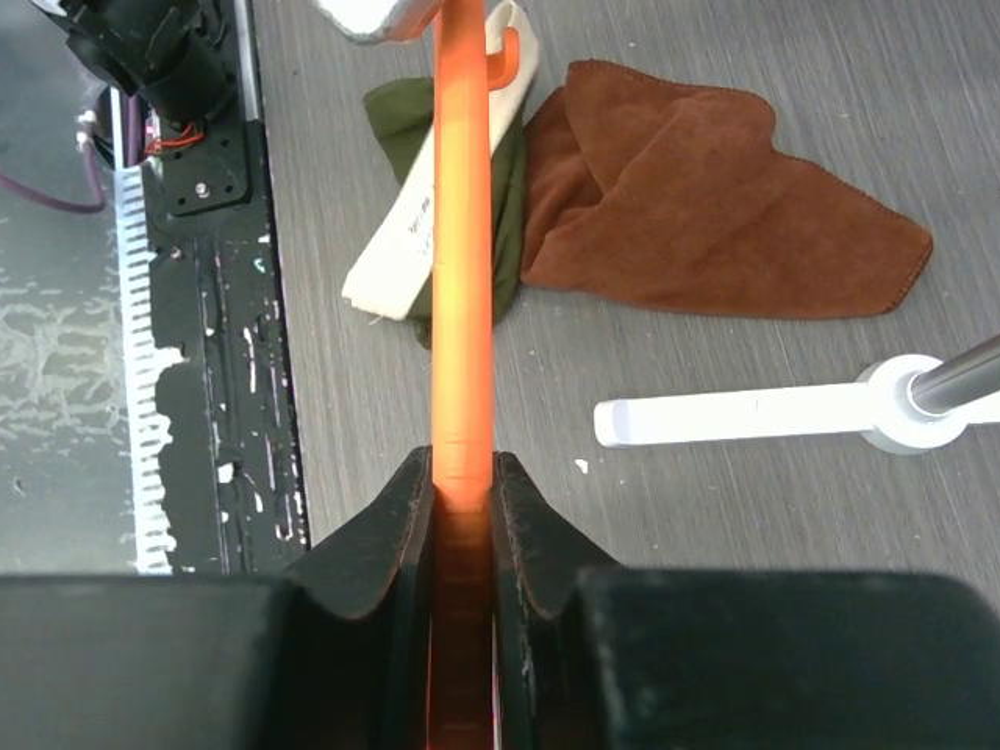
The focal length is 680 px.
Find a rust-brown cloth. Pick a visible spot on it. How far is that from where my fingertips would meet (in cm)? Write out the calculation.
Where the fingertips would meet: pixel (460, 465), depth ~ 14.9 cm
Rust-brown cloth: pixel (688, 222), depth ~ 41.5 cm
Forward = object depth - fingertip depth = 41.5 - 14.9 = 26.6 cm
Right of the fingertips ~ 13.4 cm
Down from the fingertips ~ -11.7 cm
Straight-line distance = sqrt(forward**2 + right**2 + down**2) = sqrt(26.6**2 + 13.4**2 + (-11.7)**2) = 32.0 cm
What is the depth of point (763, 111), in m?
0.43
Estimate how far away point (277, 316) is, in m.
0.50
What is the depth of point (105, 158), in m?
0.55
